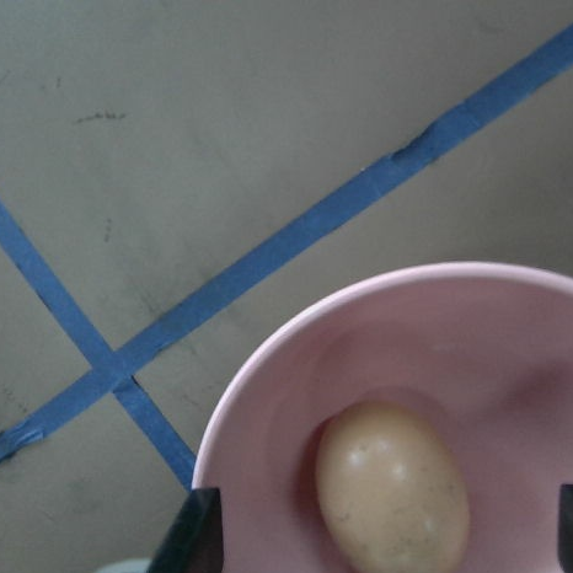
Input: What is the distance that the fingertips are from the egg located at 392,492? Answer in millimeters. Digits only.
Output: 5
